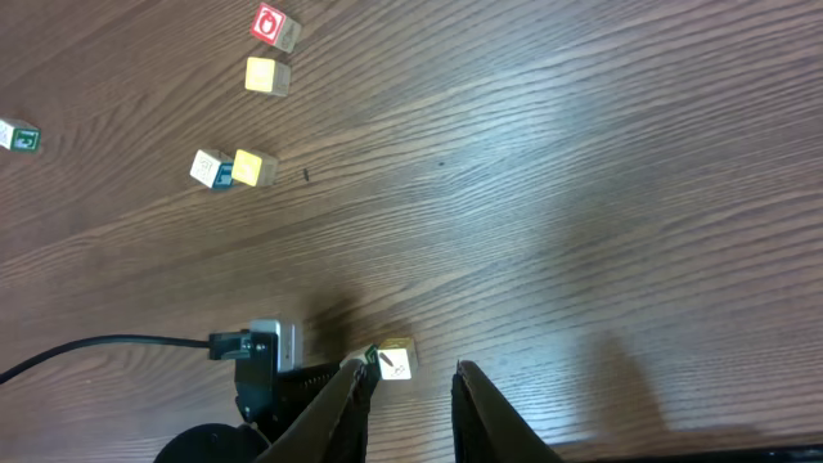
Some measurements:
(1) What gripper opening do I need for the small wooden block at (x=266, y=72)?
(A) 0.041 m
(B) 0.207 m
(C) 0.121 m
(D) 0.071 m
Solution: A
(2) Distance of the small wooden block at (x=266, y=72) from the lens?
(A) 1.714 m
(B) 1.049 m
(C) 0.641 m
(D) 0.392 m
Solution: D
